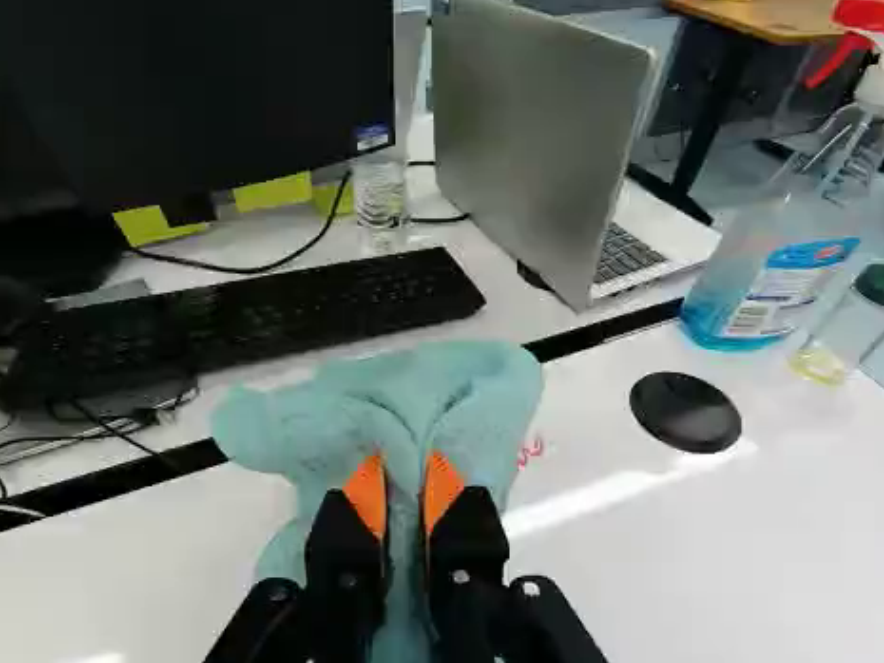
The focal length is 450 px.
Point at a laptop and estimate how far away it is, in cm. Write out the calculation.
Location: (540, 114)
Edge pixels: (505, 5), (608, 295)
Apparent span = √((608 − 505)² + (295 − 5)²) = 308 px
Actual span ≈ 28.0 cm
Distance from the camera = focal length × actual span / apparent span = 450 × 28.0 / 308 = 40.9 cm
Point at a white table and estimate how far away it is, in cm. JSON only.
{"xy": [29, 637], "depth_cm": 28.7}
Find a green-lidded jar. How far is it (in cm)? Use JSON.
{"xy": [862, 323], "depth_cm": 36.8}
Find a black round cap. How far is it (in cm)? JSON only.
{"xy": [687, 411], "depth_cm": 39.6}
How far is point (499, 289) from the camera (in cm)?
50.4
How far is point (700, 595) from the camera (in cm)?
30.0
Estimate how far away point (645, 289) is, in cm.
49.4
